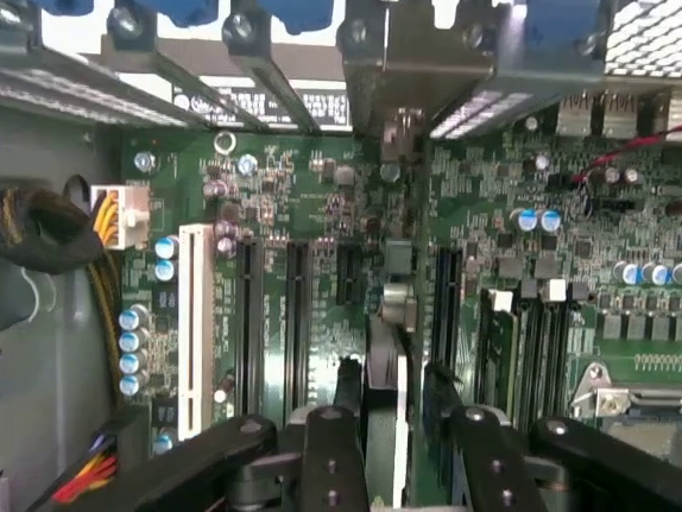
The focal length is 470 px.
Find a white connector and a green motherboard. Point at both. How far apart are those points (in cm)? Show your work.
White connector: at (195, 310), depth ≈ 18.6 cm
Green motherboard: at (315, 197), depth ≈ 19.3 cm
Offset across the image ≈ 6.6 cm
Depth offset = 19.3 − 18.6 = 0.7 cm
Total distance = √(offset across the image² + depth offset²) = √(6.6² + 0.7²) = 6.6 cm
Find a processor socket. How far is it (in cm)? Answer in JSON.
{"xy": [652, 400], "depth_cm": 20.1}
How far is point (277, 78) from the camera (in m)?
0.10
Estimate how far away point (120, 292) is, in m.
0.19
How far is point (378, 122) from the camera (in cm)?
16.6
